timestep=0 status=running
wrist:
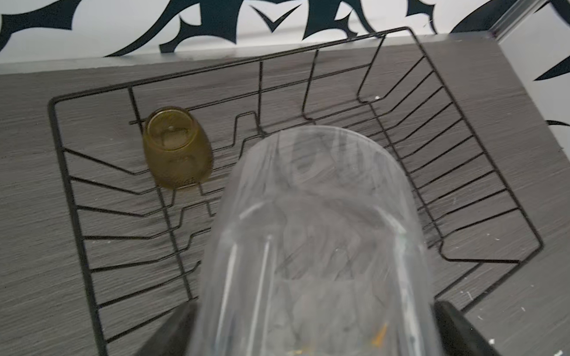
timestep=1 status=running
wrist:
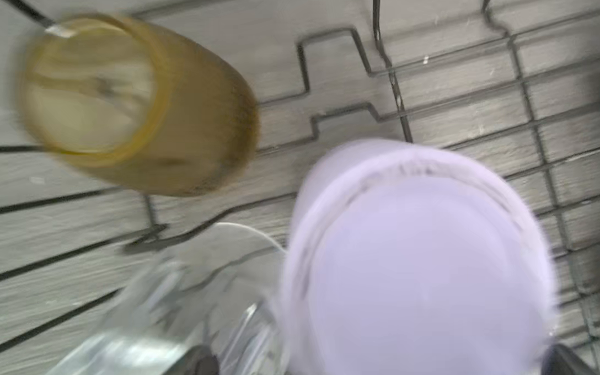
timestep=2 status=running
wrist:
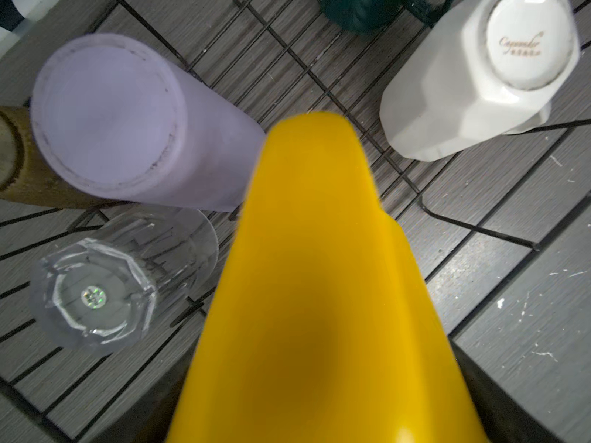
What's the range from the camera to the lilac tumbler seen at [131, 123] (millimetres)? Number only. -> 104
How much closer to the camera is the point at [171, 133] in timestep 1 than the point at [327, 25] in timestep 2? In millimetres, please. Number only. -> 88
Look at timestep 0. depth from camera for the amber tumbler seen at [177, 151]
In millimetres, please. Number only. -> 305
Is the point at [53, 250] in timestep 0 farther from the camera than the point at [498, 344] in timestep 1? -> Yes
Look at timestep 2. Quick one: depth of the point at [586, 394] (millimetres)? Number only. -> 255
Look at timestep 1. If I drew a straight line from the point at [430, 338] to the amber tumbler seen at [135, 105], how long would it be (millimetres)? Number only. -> 118
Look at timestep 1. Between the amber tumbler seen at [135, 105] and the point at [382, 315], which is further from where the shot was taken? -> amber tumbler seen at [135, 105]
